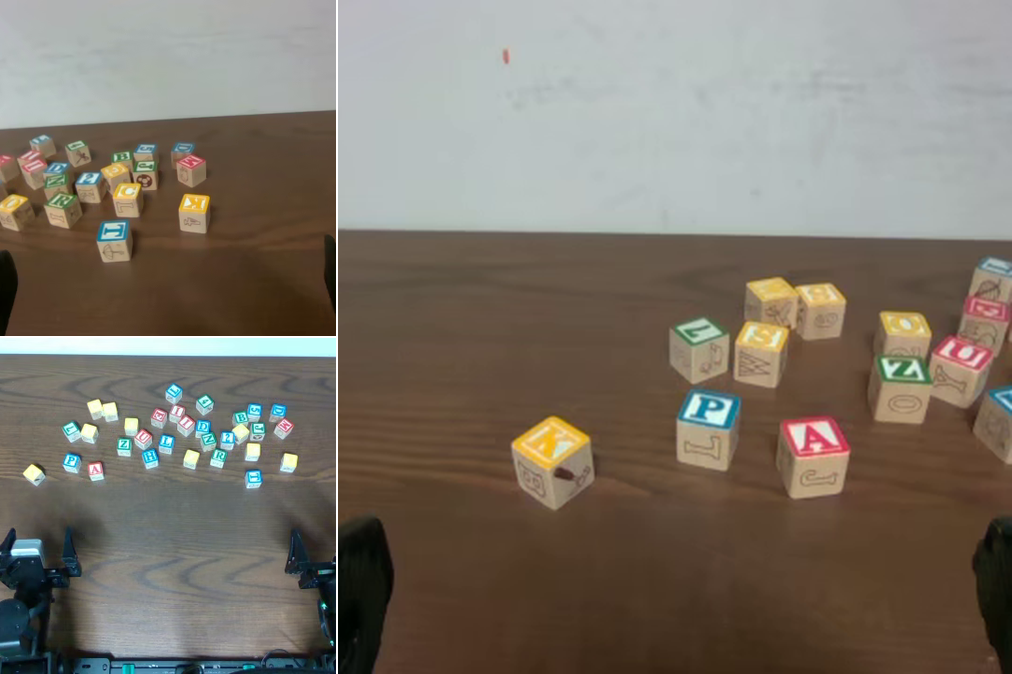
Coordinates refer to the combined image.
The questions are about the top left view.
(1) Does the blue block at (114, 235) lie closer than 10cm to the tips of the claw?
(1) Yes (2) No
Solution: (2) No
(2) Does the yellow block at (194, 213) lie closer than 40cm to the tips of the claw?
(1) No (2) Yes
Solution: (2) Yes
